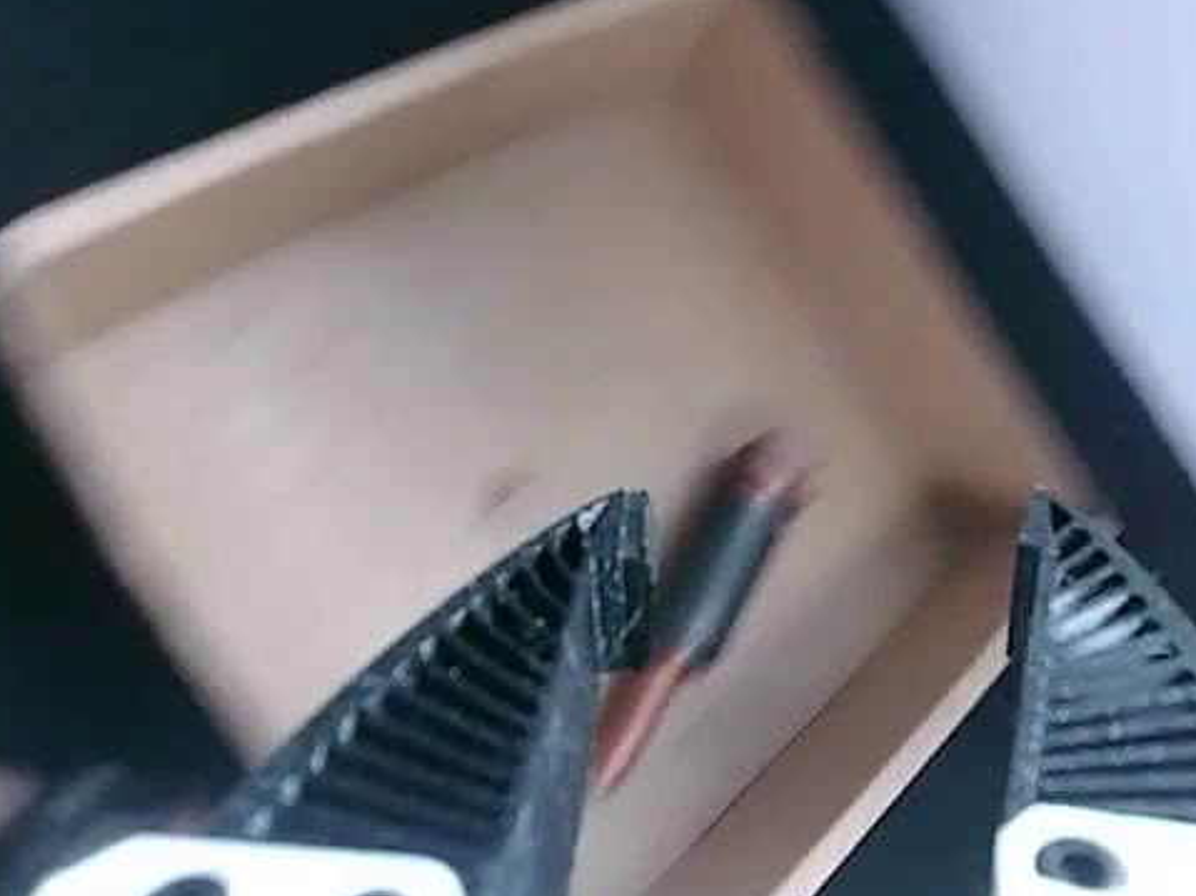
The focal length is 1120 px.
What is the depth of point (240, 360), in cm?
19.9
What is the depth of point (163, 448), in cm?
19.0
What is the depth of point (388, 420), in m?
0.208
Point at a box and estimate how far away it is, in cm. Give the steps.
Position in the image: (510, 278)
Endpoints: (206, 695), (934, 250)
Size in the image = sqrt((934 - 206)**2 + (695 - 250)**2) = 853 px
Actual size ~ 17.3 cm
Depth = focal length * actual size / size in the image = 1120 * 17.3 / 853 = 22.7 cm
